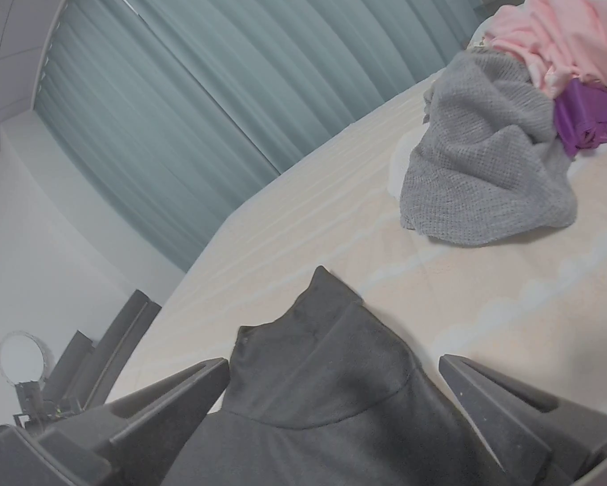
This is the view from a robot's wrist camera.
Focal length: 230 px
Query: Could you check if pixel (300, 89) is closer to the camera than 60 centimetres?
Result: no
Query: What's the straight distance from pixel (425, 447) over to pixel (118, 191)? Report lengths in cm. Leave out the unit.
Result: 268.5
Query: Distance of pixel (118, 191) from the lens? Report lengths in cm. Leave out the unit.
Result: 190.7
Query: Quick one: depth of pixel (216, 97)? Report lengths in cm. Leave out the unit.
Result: 128.2
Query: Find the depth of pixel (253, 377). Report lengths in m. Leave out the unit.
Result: 0.185
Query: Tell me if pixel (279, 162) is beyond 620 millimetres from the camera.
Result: yes
